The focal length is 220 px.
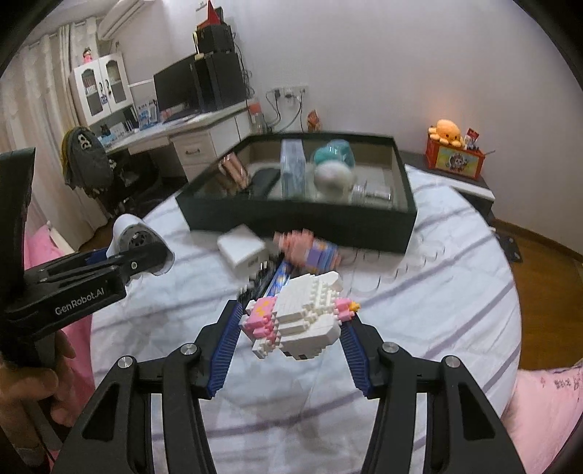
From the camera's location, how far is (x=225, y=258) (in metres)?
0.233

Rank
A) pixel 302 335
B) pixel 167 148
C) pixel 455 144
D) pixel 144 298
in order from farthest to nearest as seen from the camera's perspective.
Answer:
pixel 167 148
pixel 455 144
pixel 144 298
pixel 302 335

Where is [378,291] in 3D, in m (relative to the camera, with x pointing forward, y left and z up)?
(0.189, -0.082, -0.037)

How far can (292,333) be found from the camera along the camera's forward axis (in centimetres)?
9.1

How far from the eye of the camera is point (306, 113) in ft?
4.065

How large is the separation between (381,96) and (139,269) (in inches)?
54.81

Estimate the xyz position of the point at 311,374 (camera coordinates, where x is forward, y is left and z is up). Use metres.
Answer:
(0.147, -0.018, -0.091)

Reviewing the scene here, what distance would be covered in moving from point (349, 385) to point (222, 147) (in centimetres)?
125.2

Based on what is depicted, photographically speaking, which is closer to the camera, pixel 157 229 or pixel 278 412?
pixel 278 412

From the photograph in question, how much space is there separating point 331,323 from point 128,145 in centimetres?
183.5

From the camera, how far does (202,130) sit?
98.4cm

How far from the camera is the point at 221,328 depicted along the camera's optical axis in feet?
0.287

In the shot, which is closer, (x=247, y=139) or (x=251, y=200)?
(x=251, y=200)

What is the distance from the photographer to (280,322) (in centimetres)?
9.4

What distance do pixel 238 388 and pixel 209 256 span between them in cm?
15.3

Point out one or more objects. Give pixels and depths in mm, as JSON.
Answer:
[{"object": "orange plush", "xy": [447, 131], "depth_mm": 798}, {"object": "desk", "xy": [204, 124], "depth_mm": 959}]

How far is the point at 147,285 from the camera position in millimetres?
227

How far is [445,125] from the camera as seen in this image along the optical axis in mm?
797
